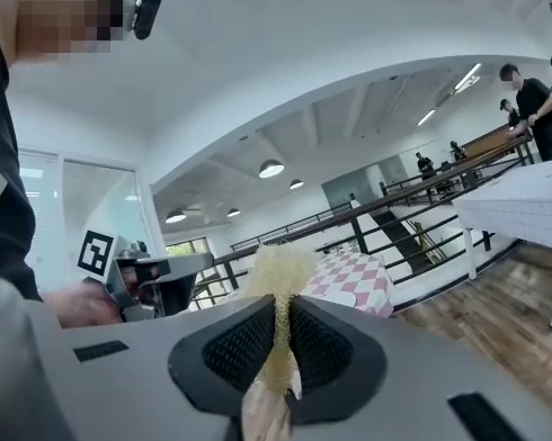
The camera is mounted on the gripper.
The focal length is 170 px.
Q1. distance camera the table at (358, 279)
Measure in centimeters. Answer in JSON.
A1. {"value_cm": 67.1}

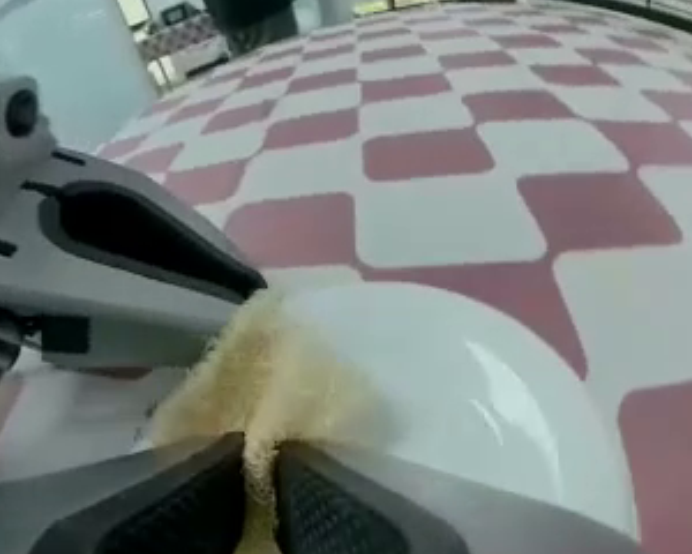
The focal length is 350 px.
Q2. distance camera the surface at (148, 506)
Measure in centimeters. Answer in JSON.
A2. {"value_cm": 5.7}

